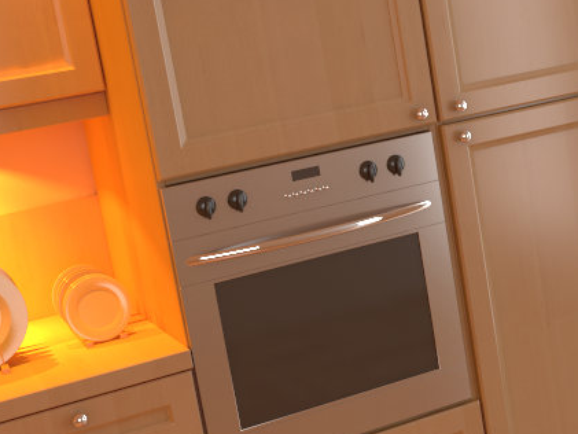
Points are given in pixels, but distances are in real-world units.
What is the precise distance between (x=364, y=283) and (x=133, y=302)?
571 millimetres

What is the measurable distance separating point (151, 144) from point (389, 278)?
0.56 m

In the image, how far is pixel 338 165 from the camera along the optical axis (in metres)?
2.43

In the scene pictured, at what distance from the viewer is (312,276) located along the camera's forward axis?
2.44 metres

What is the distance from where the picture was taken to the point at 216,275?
2368 millimetres

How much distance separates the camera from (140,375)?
233cm

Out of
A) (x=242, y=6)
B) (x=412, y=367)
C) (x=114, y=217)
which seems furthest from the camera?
(x=114, y=217)

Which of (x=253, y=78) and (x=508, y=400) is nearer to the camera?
(x=253, y=78)

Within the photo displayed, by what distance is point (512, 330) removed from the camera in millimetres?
2626

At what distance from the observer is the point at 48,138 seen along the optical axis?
9.28 ft

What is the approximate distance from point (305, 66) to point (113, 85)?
39 centimetres

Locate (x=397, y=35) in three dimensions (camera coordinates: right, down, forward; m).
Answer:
(0.22, -0.37, 2.45)

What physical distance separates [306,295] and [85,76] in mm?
628

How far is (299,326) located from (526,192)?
0.58 meters

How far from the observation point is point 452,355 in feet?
8.43

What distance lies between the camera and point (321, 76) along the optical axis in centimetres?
241

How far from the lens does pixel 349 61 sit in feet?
7.96

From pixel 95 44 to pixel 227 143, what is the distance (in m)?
0.38

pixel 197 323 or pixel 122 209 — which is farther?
pixel 122 209

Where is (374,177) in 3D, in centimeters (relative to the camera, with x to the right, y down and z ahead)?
(17, -8, 244)

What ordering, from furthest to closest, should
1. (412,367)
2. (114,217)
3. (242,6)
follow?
(114,217), (412,367), (242,6)

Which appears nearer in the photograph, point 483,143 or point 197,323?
point 197,323

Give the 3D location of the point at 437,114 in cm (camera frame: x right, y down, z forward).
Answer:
(31, -21, 251)
